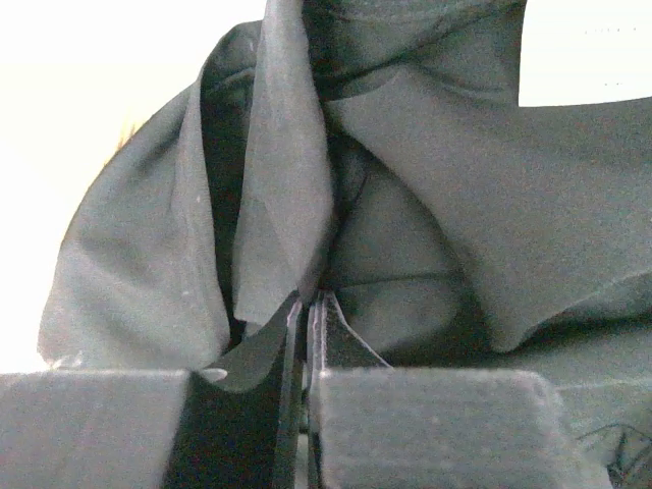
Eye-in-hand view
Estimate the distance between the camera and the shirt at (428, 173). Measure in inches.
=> 4.4
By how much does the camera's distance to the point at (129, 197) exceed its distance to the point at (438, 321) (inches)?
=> 1.1
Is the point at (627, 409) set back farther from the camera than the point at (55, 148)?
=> nope
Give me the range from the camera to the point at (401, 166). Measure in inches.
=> 4.6
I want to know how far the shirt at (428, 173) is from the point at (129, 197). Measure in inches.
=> 4.6
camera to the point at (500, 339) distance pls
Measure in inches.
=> 4.6
